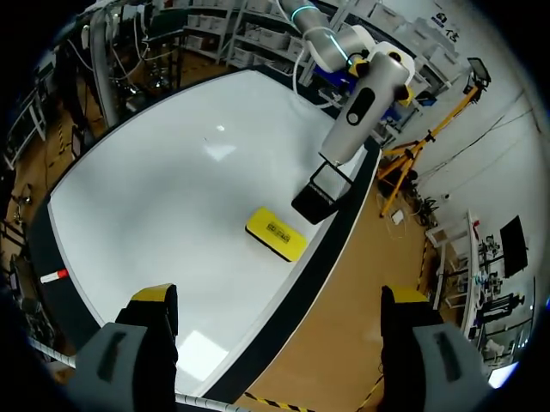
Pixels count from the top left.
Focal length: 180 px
Input: So how long's the eraser?
Output: Roughly 11.3 centimeters.
Input: Report the depth value at the eraser.
Output: Roughly 31.7 centimeters.
